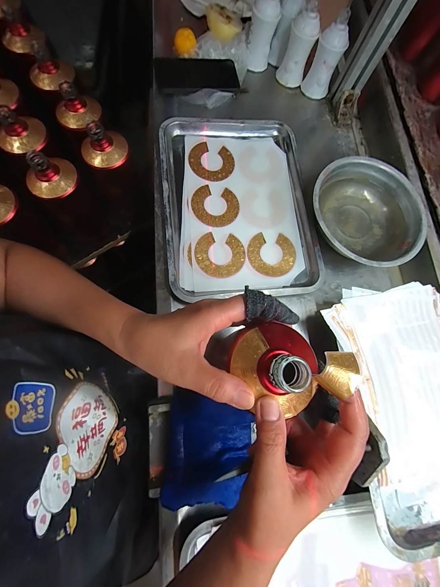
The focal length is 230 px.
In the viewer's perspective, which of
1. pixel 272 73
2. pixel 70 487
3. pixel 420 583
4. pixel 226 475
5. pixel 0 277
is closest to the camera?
pixel 70 487

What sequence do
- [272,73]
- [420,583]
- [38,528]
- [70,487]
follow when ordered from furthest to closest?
[272,73]
[420,583]
[70,487]
[38,528]

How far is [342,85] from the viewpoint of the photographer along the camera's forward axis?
475mm

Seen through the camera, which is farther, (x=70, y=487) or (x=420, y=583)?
(x=420, y=583)

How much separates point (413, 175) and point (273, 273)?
33.6cm

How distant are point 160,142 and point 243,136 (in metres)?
0.162

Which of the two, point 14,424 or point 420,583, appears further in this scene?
point 420,583

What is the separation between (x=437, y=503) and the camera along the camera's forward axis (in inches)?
11.72

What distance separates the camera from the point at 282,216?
42.2cm

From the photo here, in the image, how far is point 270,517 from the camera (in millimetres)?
155

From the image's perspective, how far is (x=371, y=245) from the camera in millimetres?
431

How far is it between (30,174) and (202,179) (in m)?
0.264

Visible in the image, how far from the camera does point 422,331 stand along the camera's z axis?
344 mm

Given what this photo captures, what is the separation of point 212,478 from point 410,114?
0.761 metres

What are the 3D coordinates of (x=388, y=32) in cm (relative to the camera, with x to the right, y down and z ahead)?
(28.4, -43.9, 39.2)

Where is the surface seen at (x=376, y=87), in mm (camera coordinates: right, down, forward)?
(342, -451, 509)

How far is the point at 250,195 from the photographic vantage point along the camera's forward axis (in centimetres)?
42.8

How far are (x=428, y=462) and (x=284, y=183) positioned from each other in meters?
0.473

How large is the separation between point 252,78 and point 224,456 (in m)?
0.700

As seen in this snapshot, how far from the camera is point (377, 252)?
0.427 metres

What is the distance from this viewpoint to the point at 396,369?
1.101ft

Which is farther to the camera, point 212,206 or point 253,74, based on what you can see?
point 253,74

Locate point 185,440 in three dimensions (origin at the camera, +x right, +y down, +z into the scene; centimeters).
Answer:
(-4.4, 18.8, 29.8)
